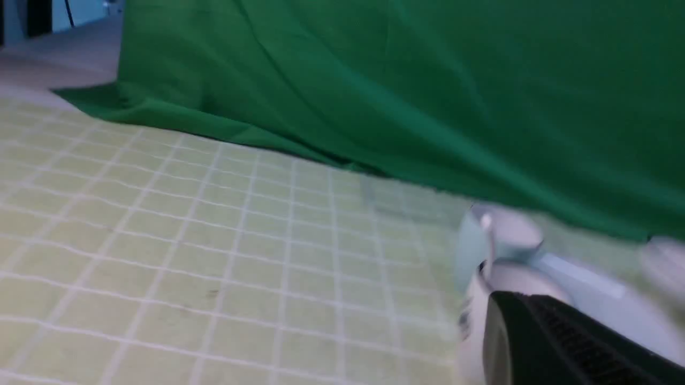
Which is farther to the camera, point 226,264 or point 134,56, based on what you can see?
point 134,56

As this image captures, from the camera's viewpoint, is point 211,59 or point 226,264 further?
point 211,59

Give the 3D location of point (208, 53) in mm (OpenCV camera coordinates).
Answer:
(-162, -173, 580)

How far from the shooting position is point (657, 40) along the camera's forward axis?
1.565ft

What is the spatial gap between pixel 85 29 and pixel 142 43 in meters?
0.153

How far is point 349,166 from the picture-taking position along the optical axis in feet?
2.091

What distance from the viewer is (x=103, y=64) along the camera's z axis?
1.967 feet

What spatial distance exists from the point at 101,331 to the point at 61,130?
0.224 meters

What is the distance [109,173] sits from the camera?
1.401 ft

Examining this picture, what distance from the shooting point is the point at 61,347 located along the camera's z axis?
0.865ft

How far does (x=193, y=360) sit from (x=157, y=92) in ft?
1.232

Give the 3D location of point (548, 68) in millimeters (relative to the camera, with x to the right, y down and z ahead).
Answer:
(213, -136, 506)

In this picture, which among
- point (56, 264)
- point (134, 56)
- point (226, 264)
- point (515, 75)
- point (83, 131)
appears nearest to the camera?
point (56, 264)

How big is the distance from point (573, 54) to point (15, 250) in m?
0.509

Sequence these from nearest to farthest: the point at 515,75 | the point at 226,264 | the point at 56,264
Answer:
1. the point at 56,264
2. the point at 226,264
3. the point at 515,75

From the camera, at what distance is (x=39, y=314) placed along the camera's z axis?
0.271 m

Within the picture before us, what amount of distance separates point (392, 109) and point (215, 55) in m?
0.221

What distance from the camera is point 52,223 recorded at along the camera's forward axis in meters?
0.333

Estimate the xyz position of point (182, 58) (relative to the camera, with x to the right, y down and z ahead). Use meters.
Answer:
(-0.192, -0.166, 0.576)

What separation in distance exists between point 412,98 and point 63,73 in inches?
15.01

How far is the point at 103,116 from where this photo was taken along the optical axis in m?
0.496

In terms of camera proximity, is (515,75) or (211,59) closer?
(515,75)

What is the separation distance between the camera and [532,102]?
20.80 inches
